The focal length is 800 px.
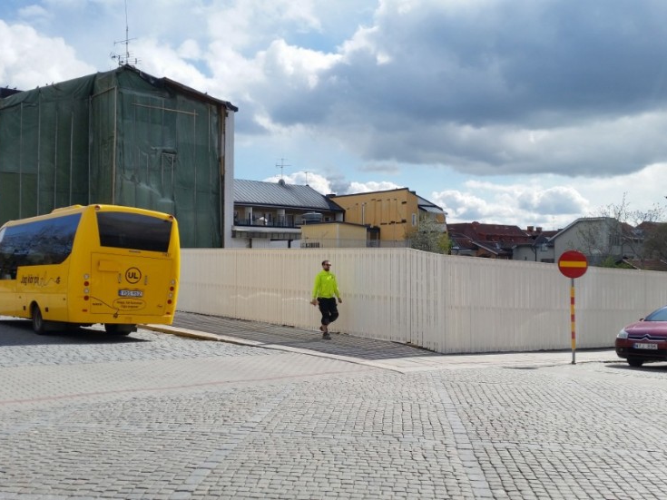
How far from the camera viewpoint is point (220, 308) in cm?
2497

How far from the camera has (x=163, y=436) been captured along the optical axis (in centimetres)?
782

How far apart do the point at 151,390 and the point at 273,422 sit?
3187 mm

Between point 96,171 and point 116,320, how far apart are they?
112 ft

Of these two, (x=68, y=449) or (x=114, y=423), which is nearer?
(x=68, y=449)

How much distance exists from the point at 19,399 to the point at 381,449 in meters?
5.32

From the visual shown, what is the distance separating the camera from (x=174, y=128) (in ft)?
163

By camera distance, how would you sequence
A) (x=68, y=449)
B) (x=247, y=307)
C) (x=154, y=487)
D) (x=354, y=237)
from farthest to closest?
(x=354, y=237)
(x=247, y=307)
(x=68, y=449)
(x=154, y=487)

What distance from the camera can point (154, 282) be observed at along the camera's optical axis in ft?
60.1

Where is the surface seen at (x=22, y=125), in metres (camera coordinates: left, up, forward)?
(19.02, 7.60, 48.95)

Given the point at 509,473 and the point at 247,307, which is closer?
the point at 509,473

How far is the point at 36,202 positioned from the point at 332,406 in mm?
43730

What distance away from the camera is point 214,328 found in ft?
70.2

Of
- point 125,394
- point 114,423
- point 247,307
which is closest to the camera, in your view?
point 114,423

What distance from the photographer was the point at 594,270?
77.0ft

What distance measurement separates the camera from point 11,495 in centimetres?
571

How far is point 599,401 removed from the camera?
1067 cm

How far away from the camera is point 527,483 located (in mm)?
6198

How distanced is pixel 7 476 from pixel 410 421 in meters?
4.26

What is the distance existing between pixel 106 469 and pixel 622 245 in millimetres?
59771

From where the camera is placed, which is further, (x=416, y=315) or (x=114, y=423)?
(x=416, y=315)

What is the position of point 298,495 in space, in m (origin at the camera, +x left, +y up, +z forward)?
(0.25, -1.75, 5.73)

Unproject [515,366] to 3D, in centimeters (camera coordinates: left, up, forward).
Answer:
(-361, -230, 1586)
